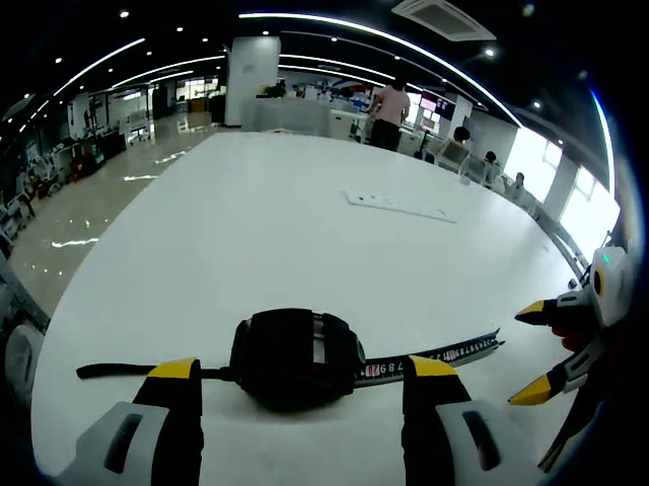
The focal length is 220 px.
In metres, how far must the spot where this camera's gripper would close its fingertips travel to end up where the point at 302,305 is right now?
0.105

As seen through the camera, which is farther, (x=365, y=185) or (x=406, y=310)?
(x=365, y=185)

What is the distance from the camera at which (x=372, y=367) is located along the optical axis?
170mm

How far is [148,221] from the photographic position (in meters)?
0.279

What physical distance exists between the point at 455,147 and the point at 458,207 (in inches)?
107.10

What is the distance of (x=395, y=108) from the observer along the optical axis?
88.81 inches

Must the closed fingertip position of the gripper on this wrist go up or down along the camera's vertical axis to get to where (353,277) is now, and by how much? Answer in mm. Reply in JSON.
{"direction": "up", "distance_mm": 34}

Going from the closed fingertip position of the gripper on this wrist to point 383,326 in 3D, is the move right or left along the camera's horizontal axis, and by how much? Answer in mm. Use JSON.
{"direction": "right", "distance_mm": 74}

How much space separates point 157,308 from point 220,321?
3.01 inches

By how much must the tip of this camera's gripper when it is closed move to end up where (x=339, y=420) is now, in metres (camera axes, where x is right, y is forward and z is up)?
(0.019, 0.023, -0.076)

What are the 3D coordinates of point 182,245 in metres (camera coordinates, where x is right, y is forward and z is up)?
(-0.175, 0.253, 0.016)

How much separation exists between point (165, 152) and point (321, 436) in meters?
4.064

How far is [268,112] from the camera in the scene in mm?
809

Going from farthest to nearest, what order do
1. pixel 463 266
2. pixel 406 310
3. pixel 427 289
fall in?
pixel 463 266, pixel 427 289, pixel 406 310

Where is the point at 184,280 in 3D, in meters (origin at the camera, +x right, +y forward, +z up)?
(-0.146, 0.214, -0.027)

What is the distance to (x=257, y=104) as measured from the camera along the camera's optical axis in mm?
778

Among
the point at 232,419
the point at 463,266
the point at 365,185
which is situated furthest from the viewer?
the point at 365,185

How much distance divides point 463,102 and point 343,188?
6.247m

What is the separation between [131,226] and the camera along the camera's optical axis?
263 mm

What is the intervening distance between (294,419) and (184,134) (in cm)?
512.3

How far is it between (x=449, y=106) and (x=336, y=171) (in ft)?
12.978

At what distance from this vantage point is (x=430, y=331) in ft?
0.701

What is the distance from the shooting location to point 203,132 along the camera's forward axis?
361.1 cm

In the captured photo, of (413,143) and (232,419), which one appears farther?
(413,143)

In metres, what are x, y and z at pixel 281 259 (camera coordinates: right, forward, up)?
(-0.037, 0.263, -0.003)

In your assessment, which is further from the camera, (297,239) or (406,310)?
(297,239)

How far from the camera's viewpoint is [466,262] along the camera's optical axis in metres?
0.329
